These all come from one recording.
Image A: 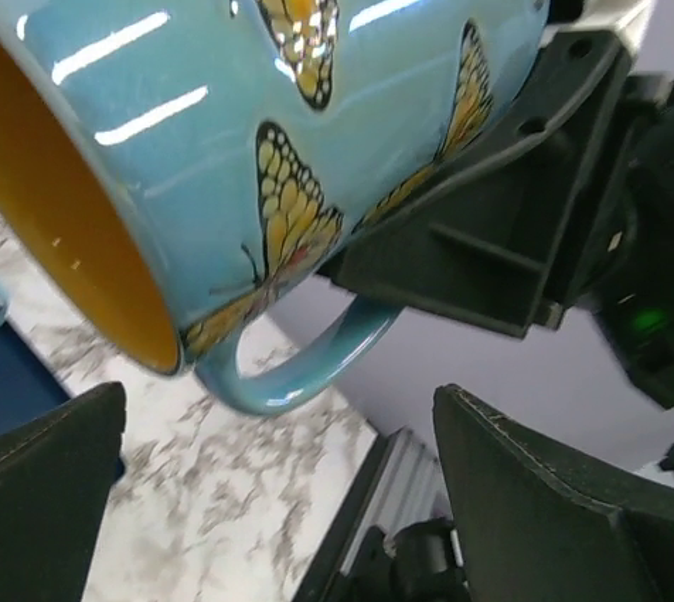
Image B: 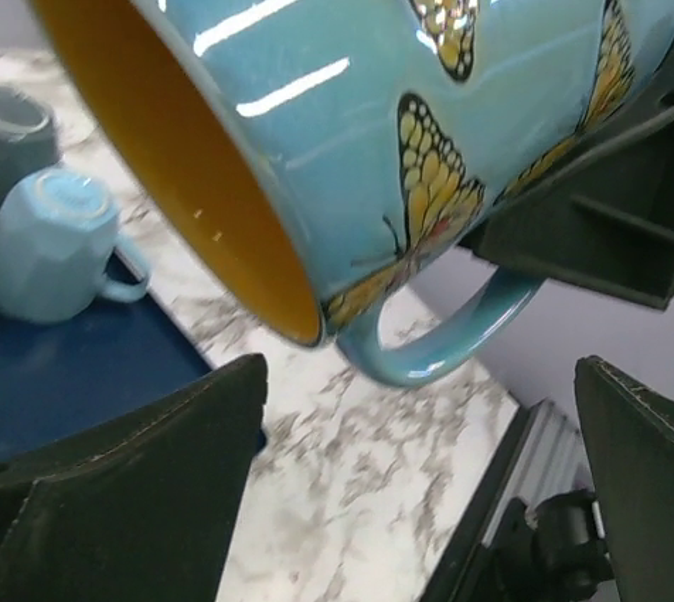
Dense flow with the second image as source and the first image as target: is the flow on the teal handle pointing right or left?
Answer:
left
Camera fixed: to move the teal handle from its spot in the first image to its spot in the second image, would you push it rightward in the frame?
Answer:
yes
